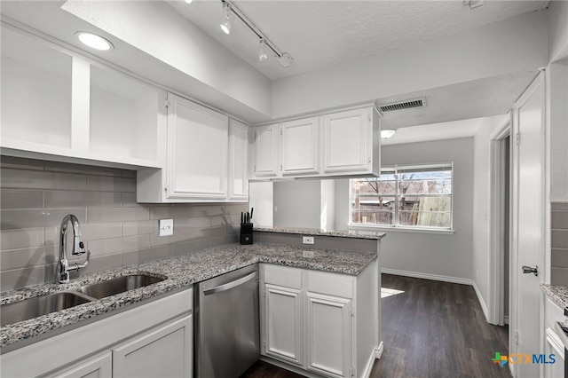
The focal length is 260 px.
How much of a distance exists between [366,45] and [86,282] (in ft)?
8.21

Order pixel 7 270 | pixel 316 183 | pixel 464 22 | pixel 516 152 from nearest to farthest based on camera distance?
1. pixel 7 270
2. pixel 464 22
3. pixel 516 152
4. pixel 316 183

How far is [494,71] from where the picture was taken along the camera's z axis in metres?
1.75

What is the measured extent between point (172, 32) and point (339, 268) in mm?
1910

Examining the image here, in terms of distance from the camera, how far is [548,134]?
5.13 feet

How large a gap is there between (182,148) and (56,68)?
841 mm

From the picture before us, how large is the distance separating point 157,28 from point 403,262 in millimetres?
5007

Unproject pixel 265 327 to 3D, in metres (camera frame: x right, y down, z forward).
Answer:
(-0.15, 1.14, 2.18)

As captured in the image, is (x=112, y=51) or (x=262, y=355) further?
(x=262, y=355)

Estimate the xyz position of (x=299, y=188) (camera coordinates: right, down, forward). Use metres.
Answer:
(0.31, -0.01, 5.35)

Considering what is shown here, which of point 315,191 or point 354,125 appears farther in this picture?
point 315,191

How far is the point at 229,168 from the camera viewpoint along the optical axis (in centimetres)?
254

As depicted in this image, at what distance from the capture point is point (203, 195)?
2219 millimetres

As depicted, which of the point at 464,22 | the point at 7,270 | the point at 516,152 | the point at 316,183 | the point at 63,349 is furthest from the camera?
the point at 316,183

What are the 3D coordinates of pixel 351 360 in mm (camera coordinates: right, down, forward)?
(469, 1185, 1828)

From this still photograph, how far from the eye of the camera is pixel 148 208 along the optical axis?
2.05 metres

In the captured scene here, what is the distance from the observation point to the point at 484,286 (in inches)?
135

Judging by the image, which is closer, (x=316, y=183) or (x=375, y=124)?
(x=375, y=124)

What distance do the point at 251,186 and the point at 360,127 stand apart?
4.57 ft

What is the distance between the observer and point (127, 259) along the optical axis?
1.88m

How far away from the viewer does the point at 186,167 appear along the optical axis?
2.09 metres

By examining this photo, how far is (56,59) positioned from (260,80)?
4.97 ft

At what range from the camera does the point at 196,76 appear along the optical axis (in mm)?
1844
